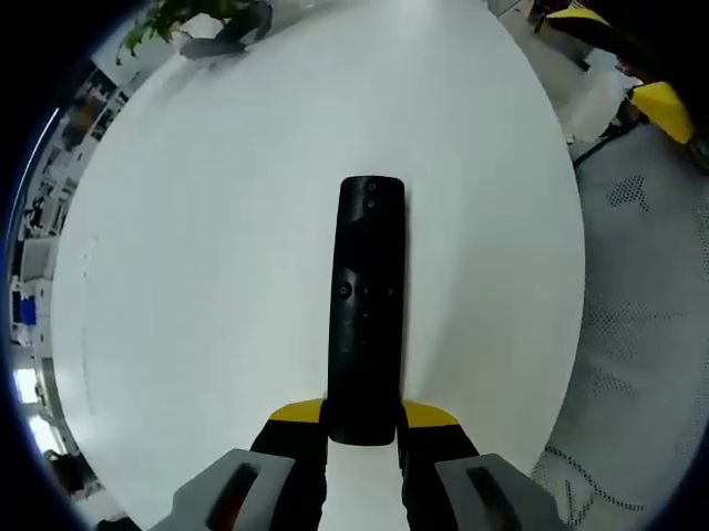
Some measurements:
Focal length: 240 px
Prompt: Please report the distance between the lens and point <259, 139>.
1) 0.257 m
2) 0.152 m
Response: 2) 0.152 m

Prompt: Need depth of point <170, 304> from the camera.
1) 0.206 m
2) 0.306 m
3) 0.139 m
4) 0.093 m
Response: 3) 0.139 m

Prompt: Work out how far point <400, 160> is from the camera's viewpoint.
1) 0.143 m
2) 0.065 m
Response: 1) 0.143 m

Prompt: I'm checking: point <183, 187> further than 0.08 m from the camera?
1) No
2) Yes
Response: 2) Yes

